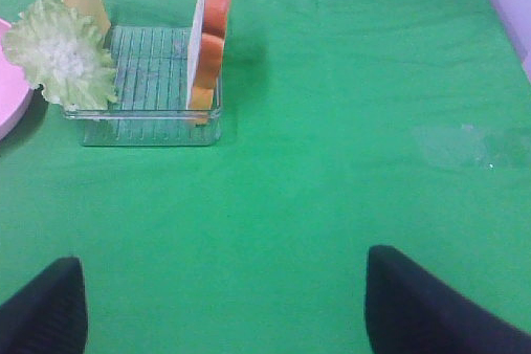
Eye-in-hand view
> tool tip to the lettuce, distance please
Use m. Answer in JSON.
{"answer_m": 0.374}
